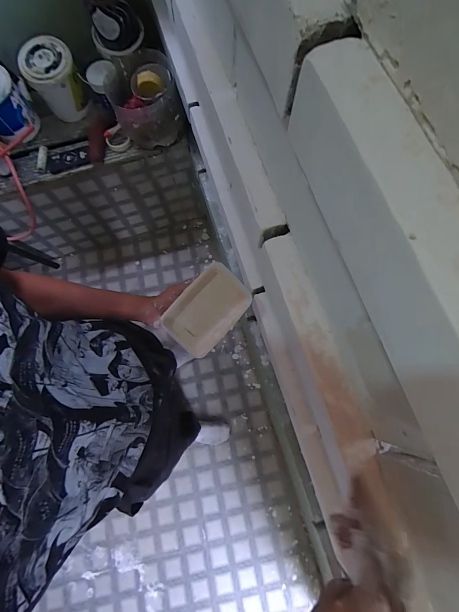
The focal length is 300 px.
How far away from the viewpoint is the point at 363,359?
1.195ft

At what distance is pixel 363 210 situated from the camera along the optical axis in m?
0.20

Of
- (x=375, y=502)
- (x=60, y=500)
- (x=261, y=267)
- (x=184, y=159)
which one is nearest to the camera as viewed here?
(x=60, y=500)

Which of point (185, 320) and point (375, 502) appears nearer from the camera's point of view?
point (375, 502)

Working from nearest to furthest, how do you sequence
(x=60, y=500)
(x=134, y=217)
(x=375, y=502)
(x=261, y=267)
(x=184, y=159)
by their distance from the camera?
(x=60, y=500)
(x=375, y=502)
(x=261, y=267)
(x=184, y=159)
(x=134, y=217)

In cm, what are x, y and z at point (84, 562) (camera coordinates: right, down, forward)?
(-62.2, 109.8, 130.4)

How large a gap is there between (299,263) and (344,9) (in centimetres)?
29.7

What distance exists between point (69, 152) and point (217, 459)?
1.42 meters

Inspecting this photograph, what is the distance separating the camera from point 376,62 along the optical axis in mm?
205

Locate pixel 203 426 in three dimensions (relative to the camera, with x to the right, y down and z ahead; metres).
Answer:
(-0.119, 0.563, 1.422)

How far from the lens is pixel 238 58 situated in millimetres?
478

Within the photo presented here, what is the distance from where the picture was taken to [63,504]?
28.7cm

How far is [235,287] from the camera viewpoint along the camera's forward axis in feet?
2.09

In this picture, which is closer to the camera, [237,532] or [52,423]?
[52,423]

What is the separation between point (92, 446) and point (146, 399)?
11.9 centimetres

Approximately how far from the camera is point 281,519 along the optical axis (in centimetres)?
136.3

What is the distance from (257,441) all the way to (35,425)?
1332 mm

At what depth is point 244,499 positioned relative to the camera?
4.537 ft

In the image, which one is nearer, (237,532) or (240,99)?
(240,99)

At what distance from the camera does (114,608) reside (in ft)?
4.16

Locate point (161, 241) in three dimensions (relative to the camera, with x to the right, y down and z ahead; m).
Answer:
(-0.368, -0.351, 1.650)

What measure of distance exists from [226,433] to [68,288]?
114.0 cm

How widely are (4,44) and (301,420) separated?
1.45 metres
